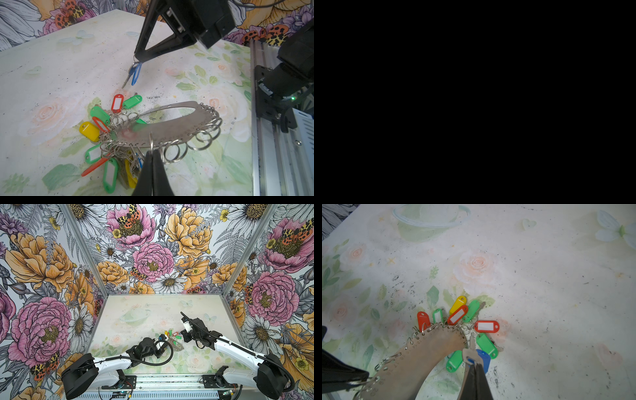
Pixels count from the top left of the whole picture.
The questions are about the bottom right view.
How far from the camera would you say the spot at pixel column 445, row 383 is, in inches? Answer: about 7.9 inches
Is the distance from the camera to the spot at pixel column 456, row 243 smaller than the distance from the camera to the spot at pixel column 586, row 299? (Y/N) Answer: N
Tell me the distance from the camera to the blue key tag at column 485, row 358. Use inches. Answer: about 7.7 inches
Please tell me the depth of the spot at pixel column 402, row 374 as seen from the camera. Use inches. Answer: about 5.4 inches
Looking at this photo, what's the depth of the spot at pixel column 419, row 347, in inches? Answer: about 6.3 inches
